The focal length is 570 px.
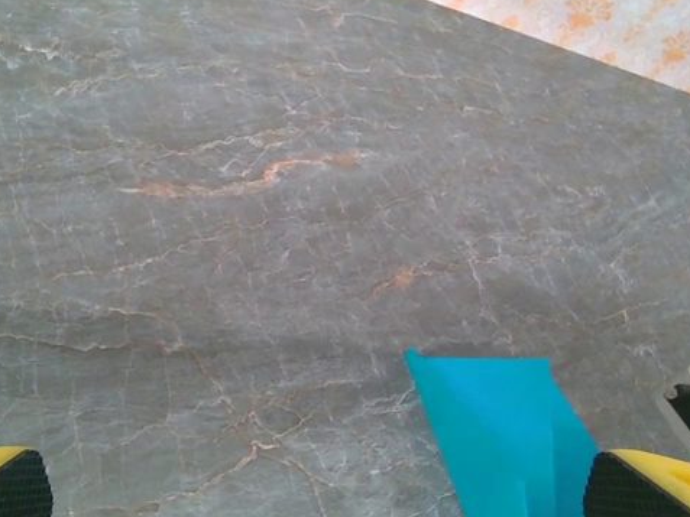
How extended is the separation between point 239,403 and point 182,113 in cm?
20.3

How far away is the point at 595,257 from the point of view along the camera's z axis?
0.478m

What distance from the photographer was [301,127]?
16.54 inches

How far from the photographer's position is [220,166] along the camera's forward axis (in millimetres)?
370

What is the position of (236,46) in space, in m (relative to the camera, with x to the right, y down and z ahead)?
(-0.084, -0.164, 0.438)

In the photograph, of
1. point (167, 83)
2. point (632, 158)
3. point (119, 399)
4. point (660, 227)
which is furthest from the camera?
point (632, 158)

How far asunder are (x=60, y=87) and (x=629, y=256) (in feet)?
1.516

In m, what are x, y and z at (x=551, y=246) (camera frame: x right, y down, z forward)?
(0.164, -0.010, 0.464)

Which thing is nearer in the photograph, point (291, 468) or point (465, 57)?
point (291, 468)

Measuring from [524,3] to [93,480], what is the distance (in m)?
0.617

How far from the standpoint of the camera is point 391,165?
1.438ft

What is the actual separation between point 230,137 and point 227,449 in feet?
0.687

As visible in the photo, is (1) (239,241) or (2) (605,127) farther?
(2) (605,127)

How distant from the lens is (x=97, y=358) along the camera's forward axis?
0.905 ft

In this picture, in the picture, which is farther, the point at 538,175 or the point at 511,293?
the point at 538,175

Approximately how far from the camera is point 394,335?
14.02 inches

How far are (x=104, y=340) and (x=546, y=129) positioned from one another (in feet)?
1.463

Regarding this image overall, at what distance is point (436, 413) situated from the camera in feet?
1.099

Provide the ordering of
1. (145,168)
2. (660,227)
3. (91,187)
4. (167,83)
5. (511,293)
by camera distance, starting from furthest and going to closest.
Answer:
(660,227) > (511,293) > (167,83) > (145,168) > (91,187)

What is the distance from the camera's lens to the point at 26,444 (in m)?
0.244

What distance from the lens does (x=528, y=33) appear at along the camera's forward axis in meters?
0.646

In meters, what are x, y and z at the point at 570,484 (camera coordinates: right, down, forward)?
(0.131, 0.132, 0.336)
